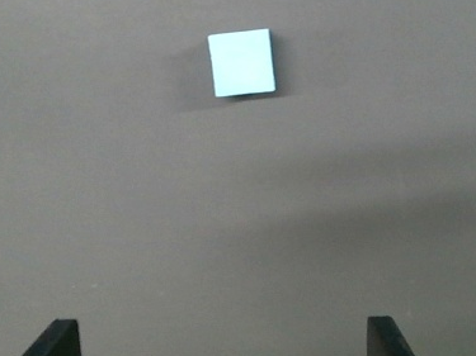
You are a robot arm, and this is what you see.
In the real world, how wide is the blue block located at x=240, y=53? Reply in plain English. The blue block located at x=240, y=53: about 5.9 cm.
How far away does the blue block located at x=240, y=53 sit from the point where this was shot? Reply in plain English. About 47.5 cm.
